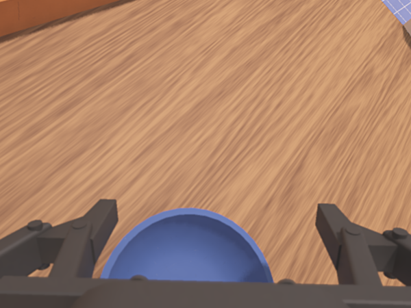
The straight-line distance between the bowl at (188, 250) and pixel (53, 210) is 6.8 centimetres.
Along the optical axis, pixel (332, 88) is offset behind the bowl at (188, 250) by 8.8 centimetres.
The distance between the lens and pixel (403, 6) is 34.3 centimetres.
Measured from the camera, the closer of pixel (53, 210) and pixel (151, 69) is pixel (53, 210).
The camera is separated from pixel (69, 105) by 18.9 centimetres.
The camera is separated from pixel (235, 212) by 19.8 centimetres.
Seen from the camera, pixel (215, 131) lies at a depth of 21.4 centimetres.
